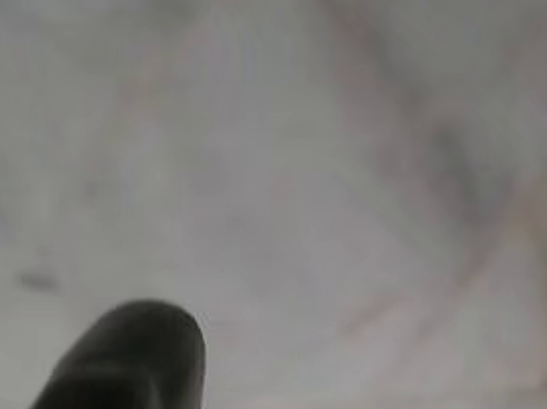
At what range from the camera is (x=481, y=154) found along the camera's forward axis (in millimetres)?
629

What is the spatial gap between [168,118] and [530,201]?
304mm

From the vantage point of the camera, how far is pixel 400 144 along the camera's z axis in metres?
0.639

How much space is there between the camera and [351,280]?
64.6cm

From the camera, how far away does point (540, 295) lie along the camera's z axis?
0.621 metres

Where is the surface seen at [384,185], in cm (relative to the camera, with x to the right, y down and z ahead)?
(8.9, -1.4, 64.1)

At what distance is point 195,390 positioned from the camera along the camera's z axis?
95 millimetres

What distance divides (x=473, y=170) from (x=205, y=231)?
22.5 centimetres

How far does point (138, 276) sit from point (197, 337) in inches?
23.69

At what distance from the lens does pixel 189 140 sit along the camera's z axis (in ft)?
2.211

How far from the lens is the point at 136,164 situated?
27.19 inches

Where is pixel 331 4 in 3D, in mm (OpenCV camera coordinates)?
(47, -159, 651)

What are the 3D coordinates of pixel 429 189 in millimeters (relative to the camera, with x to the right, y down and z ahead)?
(125, -11, 635)

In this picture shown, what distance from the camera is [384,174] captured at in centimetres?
64.1

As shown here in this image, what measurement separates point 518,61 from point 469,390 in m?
0.266

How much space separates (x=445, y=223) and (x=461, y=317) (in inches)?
3.06

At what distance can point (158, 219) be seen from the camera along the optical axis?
682 millimetres

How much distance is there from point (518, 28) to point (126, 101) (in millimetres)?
328
